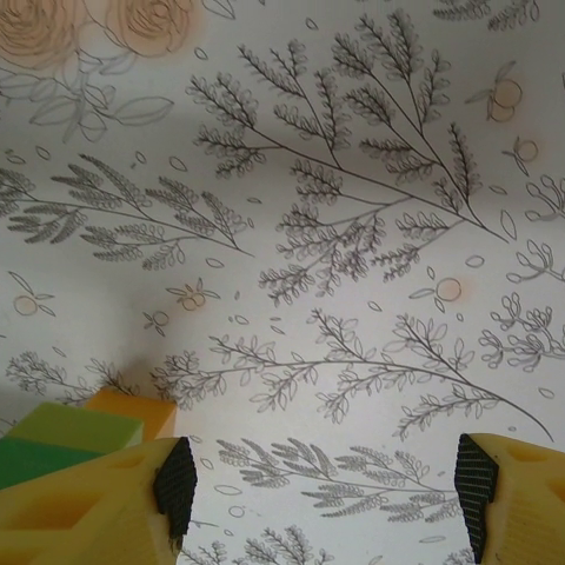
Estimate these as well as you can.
Input: To stop the orange brick seen at (155, 412) from being pushed sideways into the lime brick seen at (66, 426), which side of the orange brick seen at (155, 412) should a stopper go on, left or right, as the camera sees it?
Output: left
Input: To keep the lime brick seen at (66, 426) from colliding with the orange brick seen at (155, 412), which sideways direction in the image should it not be moved, left or right?
Output: right
